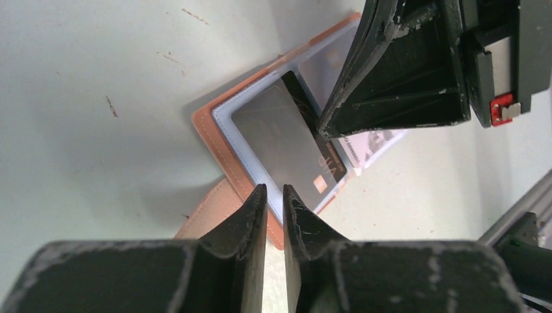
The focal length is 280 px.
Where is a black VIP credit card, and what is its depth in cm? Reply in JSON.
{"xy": [275, 120], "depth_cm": 17.2}
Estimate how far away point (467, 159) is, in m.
0.323
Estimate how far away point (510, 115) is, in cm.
12.1
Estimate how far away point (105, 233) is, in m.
0.135
